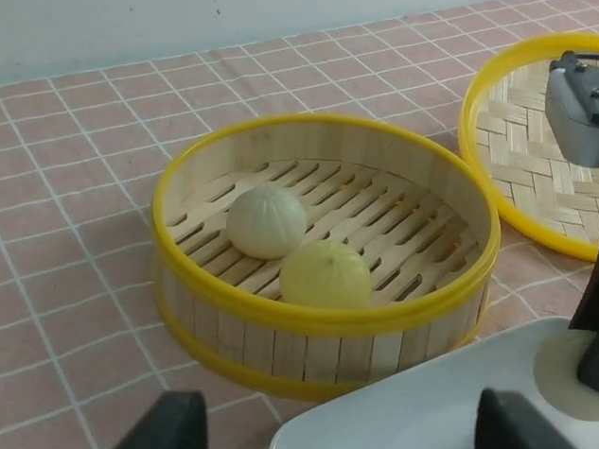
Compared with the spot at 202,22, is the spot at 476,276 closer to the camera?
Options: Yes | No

Yes

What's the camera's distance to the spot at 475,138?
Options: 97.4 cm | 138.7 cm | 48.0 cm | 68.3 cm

68.3 cm

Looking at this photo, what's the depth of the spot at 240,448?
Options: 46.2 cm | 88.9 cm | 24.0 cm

46.2 cm

